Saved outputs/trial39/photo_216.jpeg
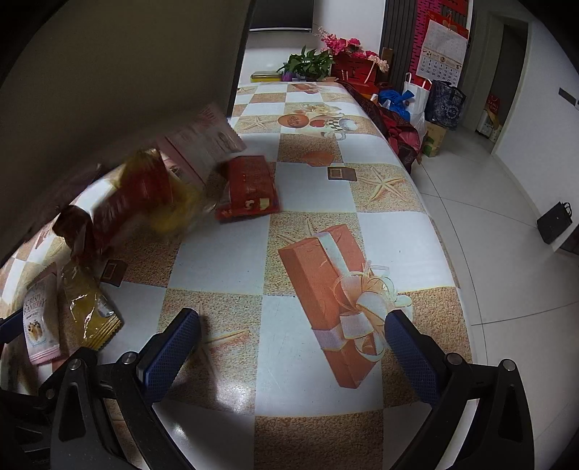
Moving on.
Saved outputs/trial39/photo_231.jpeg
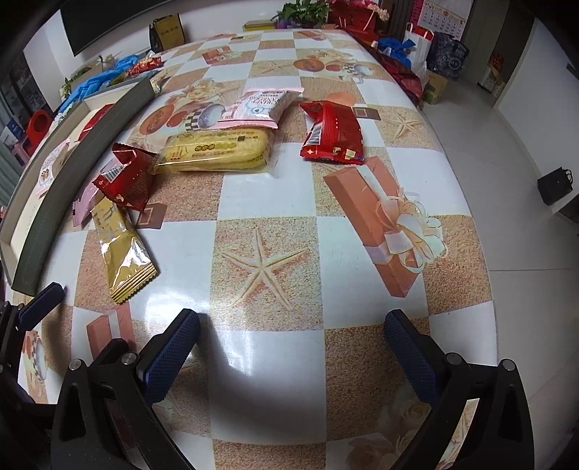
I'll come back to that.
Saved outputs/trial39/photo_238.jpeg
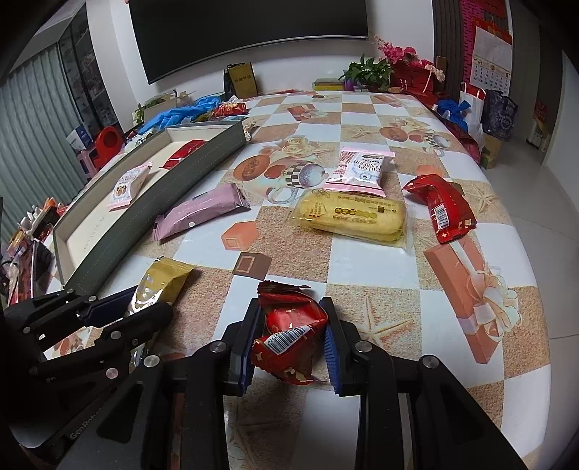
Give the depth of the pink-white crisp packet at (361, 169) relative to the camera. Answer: 173mm
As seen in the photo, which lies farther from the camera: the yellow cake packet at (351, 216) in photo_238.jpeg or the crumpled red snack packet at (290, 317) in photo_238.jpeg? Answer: the yellow cake packet
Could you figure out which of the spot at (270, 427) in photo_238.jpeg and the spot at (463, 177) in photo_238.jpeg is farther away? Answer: the spot at (463, 177) in photo_238.jpeg
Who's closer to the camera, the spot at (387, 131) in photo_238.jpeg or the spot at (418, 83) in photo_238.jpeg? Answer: the spot at (387, 131) in photo_238.jpeg
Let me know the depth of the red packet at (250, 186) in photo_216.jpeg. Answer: 148mm
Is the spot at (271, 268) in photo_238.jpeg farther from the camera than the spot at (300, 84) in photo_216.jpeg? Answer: no
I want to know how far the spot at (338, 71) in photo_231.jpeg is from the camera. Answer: 206mm
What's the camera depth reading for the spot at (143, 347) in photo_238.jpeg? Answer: 108mm
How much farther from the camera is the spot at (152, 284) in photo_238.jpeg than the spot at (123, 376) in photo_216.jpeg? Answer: 80mm
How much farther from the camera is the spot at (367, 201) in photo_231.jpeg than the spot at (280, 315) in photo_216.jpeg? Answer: 23mm
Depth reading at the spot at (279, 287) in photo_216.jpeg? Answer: 121mm
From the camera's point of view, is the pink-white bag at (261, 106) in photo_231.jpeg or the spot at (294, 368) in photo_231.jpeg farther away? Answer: the pink-white bag at (261, 106) in photo_231.jpeg
